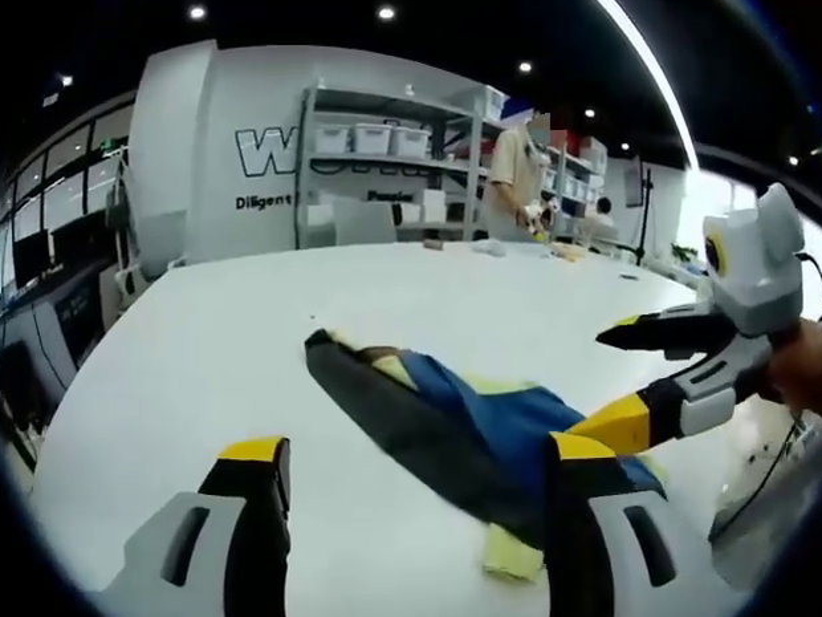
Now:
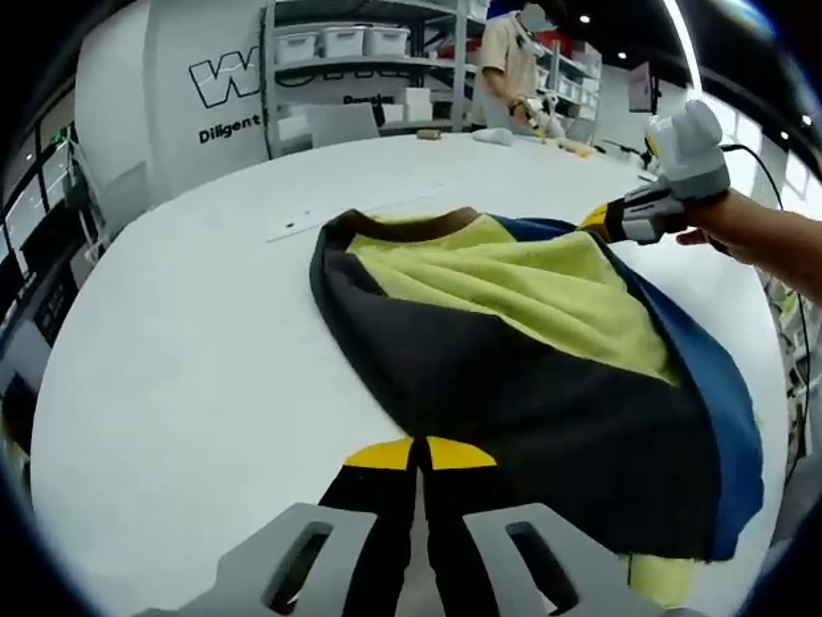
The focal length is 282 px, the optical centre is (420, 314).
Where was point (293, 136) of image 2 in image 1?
[319, 223]
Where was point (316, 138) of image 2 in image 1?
[339, 232]
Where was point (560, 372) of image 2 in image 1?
[454, 418]
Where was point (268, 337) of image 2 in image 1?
[295, 384]
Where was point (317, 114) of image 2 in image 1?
[342, 208]
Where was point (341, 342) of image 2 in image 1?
[338, 392]
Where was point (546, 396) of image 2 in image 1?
[442, 429]
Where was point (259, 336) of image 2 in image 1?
[289, 382]
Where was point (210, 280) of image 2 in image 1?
[255, 342]
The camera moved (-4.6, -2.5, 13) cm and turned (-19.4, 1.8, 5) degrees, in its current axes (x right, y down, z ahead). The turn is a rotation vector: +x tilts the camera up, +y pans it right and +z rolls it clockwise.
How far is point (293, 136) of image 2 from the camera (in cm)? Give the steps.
In image 1: (319, 223)
Lens distortion: too large to triangulate
Depth ~ 135.7 cm
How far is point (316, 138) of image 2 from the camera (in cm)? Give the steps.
In image 1: (339, 232)
Lens distortion: too large to triangulate
Depth ~ 134.3 cm
